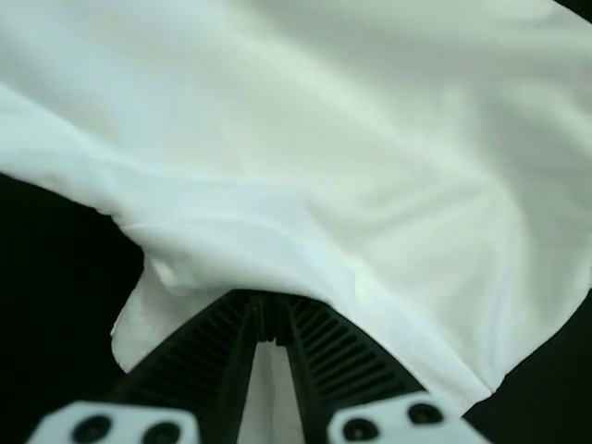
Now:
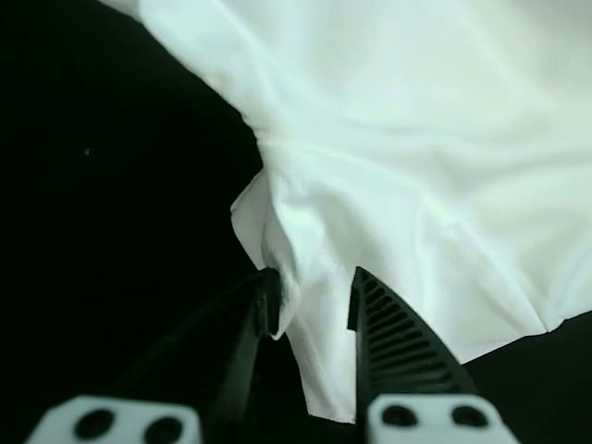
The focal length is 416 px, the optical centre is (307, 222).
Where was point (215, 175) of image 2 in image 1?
[97, 287]
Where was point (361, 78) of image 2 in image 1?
[226, 160]
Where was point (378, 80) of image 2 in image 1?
[245, 160]
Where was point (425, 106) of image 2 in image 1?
[302, 176]
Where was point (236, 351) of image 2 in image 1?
on the gripper
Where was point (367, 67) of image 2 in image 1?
[231, 149]
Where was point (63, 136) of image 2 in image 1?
out of view
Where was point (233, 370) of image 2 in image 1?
on the gripper
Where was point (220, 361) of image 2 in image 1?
on the gripper
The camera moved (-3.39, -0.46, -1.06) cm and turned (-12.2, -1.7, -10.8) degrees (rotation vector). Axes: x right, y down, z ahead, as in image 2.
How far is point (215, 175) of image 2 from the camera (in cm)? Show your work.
Match in image 1: (97, 287)
Lens distortion: small
Without the rotation = (97, 287) rotated by (12.2, 1.7, 10.8) degrees = (112, 159)
Disparity in x = 112 - 215 = -103 px
Pixels from centre = 112 - 307 = -195 px
Depth = (focal length * move right - pixels from centre * move ahead) / disparity = (416 * (-3.39) - (-195) * (-1.06)) / (-103) = (-1410.24 - 206.7) / (-103) = -1616.94 / (-103) = 15.7 cm
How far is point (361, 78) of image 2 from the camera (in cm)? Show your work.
Match in image 1: (226, 160)
Lens distortion: small
Without the rotation = (226, 160) rotated by (12.2, 1.7, 10.8) degrees = (257, 52)
Disparity in x = 257 - 361 = -104 px
Pixels from centre = 257 - 307 = -50 px
Depth = (focal length * move right - pixels from centre * move ahead) / disparity = (416 * (-3.39) - (-50) * (-1.06)) / (-104) = (-1410.24 - 53) / (-104) = -1463.24 / (-104) = 14.1 cm
